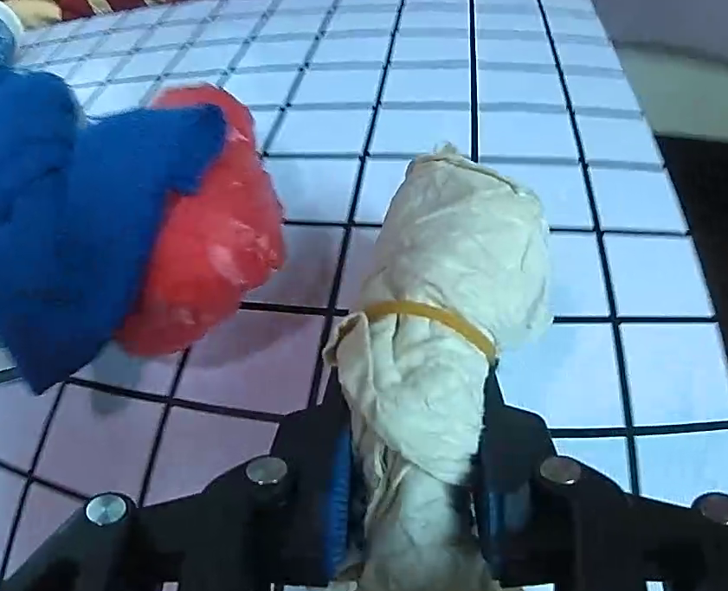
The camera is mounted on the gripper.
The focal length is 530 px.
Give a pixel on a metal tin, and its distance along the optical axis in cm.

This image doesn't seem to have a metal tin in it.

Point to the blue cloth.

73,224

